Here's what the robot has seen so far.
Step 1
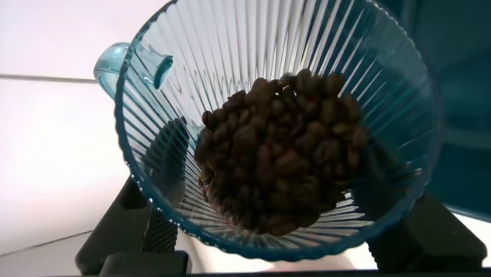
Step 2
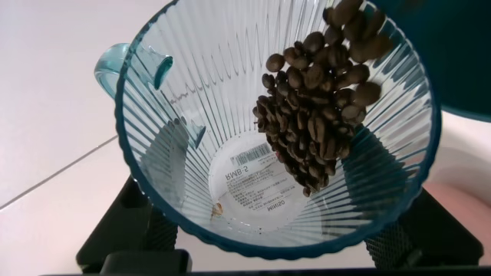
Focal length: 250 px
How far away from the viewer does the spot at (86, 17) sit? 401 mm
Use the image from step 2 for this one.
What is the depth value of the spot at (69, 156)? 354 mm
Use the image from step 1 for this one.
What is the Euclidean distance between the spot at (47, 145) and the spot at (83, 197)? 150 mm
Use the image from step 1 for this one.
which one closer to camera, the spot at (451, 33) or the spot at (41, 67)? The spot at (451, 33)
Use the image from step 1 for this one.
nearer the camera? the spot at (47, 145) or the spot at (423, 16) The spot at (423, 16)
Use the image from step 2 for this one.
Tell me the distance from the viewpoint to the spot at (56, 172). 349 mm
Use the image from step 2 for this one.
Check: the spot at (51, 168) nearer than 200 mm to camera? No
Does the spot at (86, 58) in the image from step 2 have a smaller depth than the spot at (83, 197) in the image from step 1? Yes
